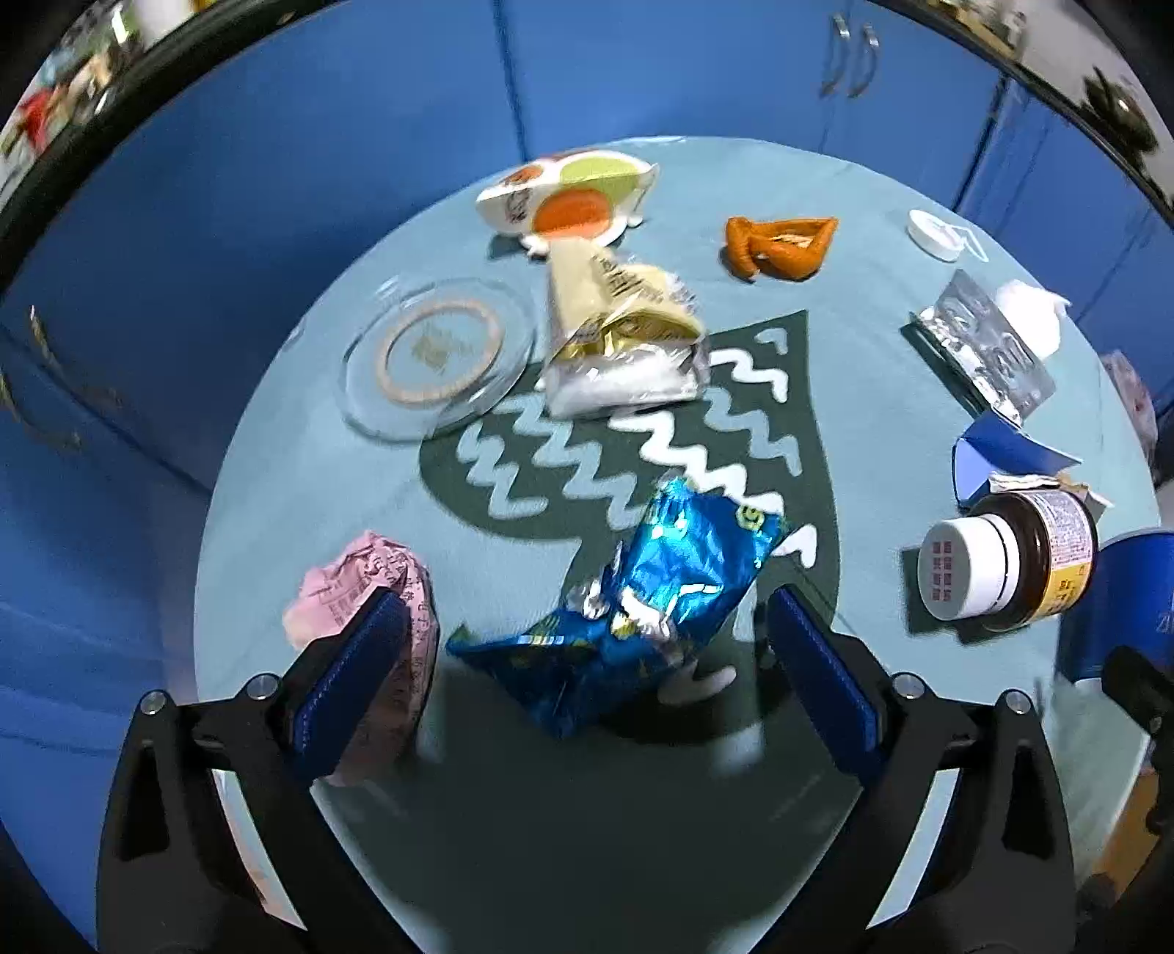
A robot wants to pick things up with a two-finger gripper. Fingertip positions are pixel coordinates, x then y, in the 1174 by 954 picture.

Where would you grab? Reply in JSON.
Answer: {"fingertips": [[581, 540], [701, 697]]}

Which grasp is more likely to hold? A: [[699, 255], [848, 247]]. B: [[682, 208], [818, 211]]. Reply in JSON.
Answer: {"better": "A", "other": "misses"}

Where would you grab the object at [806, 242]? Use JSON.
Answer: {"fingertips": [[710, 234], [842, 266]]}

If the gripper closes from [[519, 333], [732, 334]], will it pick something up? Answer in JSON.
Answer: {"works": true}

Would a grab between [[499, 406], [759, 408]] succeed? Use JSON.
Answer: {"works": false, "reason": "slips"}

